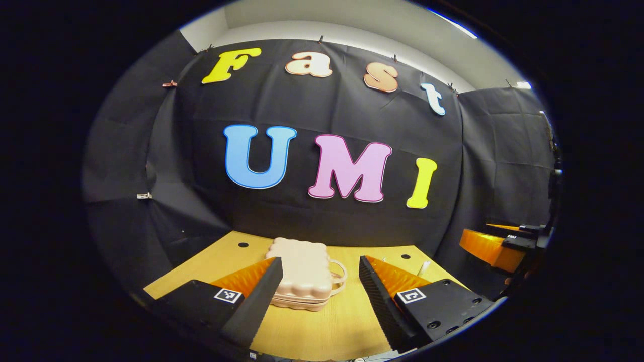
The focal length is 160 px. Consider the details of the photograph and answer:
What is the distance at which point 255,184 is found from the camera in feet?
2.053

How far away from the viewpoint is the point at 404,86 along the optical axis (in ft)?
1.973

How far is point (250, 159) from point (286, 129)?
199mm

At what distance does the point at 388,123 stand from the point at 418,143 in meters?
0.189

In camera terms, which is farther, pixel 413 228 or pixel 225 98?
pixel 413 228

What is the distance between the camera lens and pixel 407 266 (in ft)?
1.893

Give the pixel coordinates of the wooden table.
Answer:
(322,327)

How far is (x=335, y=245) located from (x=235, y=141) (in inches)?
27.84

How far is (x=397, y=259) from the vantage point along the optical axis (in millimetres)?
644

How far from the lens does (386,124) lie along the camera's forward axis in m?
0.627

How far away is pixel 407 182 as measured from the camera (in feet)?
2.259

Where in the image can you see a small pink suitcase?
[302, 274]

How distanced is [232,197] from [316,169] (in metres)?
0.412

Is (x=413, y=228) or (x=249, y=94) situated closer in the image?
(x=249, y=94)

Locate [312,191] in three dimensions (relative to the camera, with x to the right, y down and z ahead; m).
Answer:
(-0.037, 0.035, 0.649)

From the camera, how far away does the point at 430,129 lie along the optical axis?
64.8 cm

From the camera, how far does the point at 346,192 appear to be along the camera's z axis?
2.170ft

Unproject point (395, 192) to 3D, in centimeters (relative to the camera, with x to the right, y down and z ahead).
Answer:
(34.4, 4.5, 69.3)
